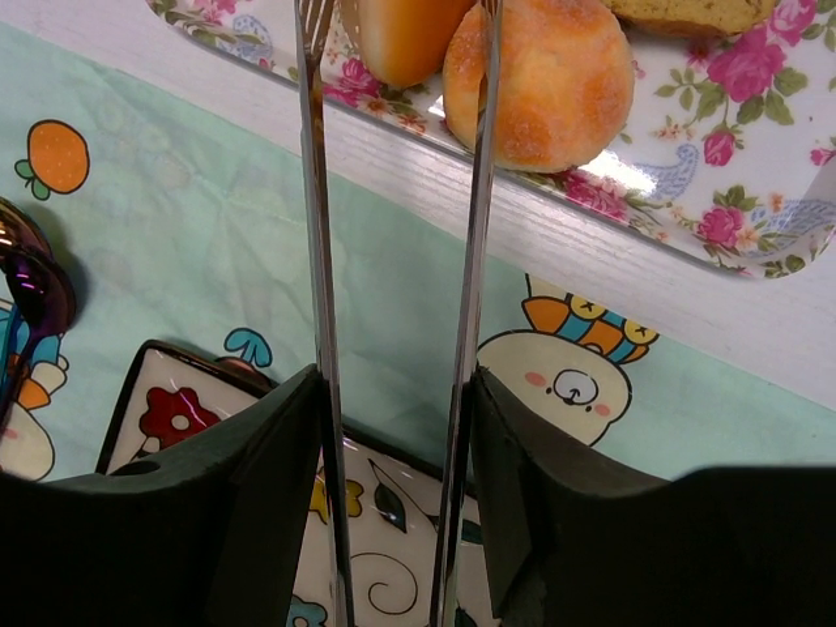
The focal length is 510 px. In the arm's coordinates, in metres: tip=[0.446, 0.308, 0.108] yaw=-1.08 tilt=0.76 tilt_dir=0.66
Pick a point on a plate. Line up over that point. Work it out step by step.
Plate: pixel (719, 169)
Where the gripper would land: (434, 330)
Offset right in the picture ≈ 0.115 m
Offset up in the picture ≈ 0.071 m
Picture right, in the arm's axes = (cos(yaw), sin(yaw)) = (cos(-1.08), sin(-1.08)) = (0.471, -0.882)
Picture up, in the arm's axes = (-sin(yaw), cos(yaw)) = (0.882, 0.471)
Move = offset right · picture right + offset up · picture up = 0.115 · (0.471, -0.882) + 0.071 · (0.882, 0.471) = (0.117, -0.068) m
Target = tip + move = (0.446, 0.308) + (0.117, -0.068) = (0.563, 0.240) m
Distance to move = √(0.117² + (-0.068)²) = 0.135 m
Lined up already (within 0.02 m)? 0.135 ≥ 0.02, so no
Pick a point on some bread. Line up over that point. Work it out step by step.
Bread: pixel (567, 79)
Where the gripper would land: (434, 330)
Offset right in the picture ≈ 0.049 m
Offset up in the picture ≈ 0.094 m
Picture right, in the arm's axes = (cos(yaw), sin(yaw)) = (cos(-1.08), sin(-1.08)) = (0.471, -0.882)
Picture up, in the arm's axes = (-sin(yaw), cos(yaw)) = (0.882, 0.471)
Move = offset right · picture right + offset up · picture up = 0.049 · (0.471, -0.882) + 0.094 · (0.882, 0.471) = (0.106, 0.001) m
Target = tip + move = (0.446, 0.308) + (0.106, 0.001) = (0.552, 0.309) m
Distance to move = √(0.106² + 0.001²) = 0.106 m
Lined up already (within 0.02 m)? 0.106 ≥ 0.02, so no
